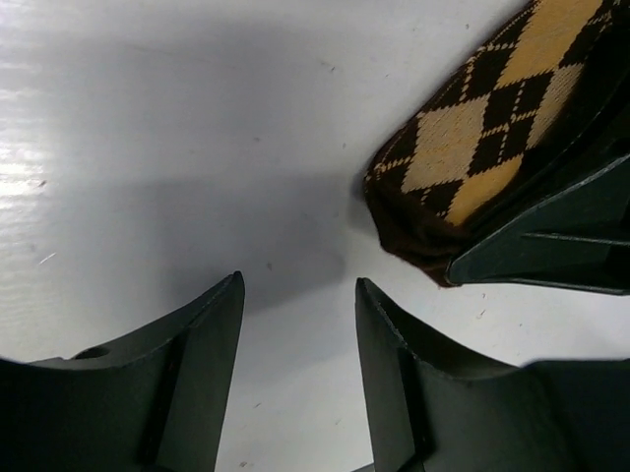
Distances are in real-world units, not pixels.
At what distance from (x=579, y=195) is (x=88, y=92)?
0.175 meters

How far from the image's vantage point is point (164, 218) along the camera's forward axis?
131mm

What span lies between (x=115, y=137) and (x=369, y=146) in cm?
9.0

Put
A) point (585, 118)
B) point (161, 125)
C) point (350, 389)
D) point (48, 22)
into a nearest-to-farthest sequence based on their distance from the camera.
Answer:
point (48, 22) < point (161, 125) < point (585, 118) < point (350, 389)

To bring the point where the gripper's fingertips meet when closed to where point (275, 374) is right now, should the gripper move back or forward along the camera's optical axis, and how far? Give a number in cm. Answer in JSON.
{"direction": "forward", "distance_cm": 3.7}

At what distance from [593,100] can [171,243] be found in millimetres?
180

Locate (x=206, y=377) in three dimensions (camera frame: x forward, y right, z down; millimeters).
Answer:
(100, -28, 36)

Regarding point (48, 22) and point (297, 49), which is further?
point (297, 49)

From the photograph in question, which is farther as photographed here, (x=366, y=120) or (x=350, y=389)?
(x=350, y=389)

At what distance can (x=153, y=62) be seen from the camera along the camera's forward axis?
0.110 metres

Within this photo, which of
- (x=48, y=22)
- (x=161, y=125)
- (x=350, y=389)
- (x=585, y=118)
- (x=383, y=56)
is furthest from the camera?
(x=350, y=389)

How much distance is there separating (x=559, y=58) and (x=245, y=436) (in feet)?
0.753

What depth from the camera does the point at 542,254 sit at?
16.7 centimetres

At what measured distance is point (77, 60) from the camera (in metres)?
0.102

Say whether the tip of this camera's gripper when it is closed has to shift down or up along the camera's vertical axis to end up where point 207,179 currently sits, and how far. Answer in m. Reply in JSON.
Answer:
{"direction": "up", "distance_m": 0.038}

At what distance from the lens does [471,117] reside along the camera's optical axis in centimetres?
15.9

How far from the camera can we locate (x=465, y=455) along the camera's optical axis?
0.051m

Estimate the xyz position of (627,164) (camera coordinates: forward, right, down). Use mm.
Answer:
(142, 117, -28)

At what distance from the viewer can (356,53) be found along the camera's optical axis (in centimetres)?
13.4

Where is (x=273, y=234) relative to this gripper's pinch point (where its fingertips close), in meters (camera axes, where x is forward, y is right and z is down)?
(0.003, -0.010, -0.019)

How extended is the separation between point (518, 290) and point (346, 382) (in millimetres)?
126

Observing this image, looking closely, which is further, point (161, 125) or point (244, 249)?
point (244, 249)

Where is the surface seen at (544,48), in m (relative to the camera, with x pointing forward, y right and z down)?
(0.158, 0.096, -0.079)

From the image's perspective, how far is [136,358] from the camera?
0.225 ft

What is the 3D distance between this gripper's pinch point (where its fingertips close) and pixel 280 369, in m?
0.059

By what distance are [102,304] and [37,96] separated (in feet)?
0.229

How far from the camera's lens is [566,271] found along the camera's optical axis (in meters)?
0.170
